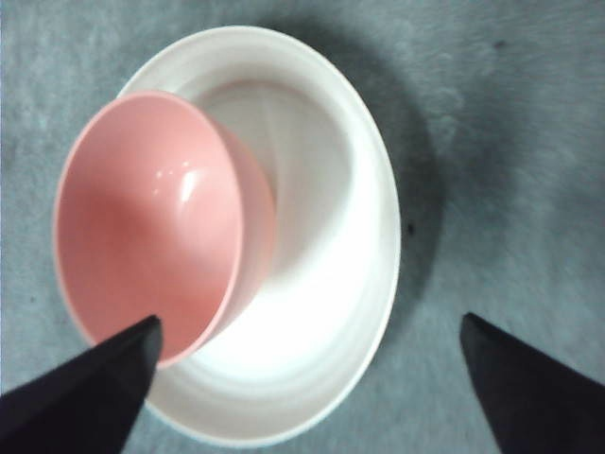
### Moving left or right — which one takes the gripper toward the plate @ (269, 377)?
left

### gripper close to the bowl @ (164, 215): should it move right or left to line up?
left

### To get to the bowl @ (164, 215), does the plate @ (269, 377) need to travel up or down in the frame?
up

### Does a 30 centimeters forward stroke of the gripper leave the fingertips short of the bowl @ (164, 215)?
no

